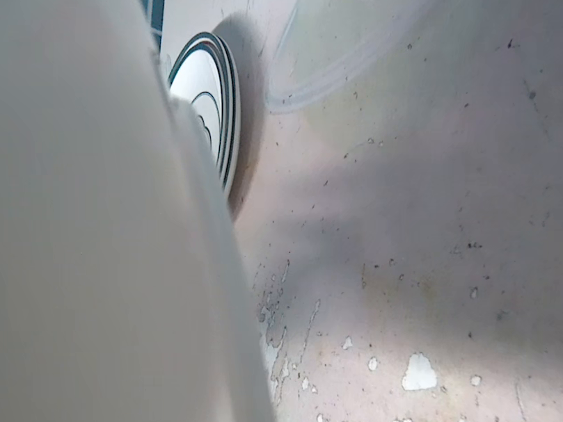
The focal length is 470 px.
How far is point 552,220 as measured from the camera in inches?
7.42

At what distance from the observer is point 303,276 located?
1.043 ft

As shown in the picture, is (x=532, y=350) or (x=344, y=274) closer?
(x=532, y=350)

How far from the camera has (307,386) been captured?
0.295m

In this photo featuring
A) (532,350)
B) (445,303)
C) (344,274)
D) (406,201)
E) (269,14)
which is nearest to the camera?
(532,350)

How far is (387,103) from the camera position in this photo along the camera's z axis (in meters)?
0.278

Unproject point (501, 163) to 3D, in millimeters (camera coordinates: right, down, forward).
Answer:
(94, -17, 212)

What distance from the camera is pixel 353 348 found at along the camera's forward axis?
0.266 meters

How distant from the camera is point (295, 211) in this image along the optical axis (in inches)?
13.30

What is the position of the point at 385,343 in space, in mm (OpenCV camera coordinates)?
(56, 67, 247)

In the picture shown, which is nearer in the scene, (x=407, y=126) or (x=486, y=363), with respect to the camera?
(x=486, y=363)

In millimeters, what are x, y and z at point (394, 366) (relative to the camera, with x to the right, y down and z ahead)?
(59, 77, 240)

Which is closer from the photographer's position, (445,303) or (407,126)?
(445,303)

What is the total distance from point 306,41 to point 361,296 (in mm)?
182

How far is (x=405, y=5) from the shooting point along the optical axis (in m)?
0.279

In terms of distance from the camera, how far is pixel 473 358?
20.4 centimetres

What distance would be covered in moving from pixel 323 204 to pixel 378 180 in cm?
4.9

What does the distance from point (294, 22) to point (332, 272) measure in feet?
0.607

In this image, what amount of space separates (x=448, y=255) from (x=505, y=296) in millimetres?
33

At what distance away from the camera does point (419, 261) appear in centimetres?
23.8

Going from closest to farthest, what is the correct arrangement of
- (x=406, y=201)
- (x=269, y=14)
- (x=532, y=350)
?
(x=532, y=350)
(x=406, y=201)
(x=269, y=14)

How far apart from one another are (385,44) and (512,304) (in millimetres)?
158

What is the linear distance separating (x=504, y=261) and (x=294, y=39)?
0.236 m
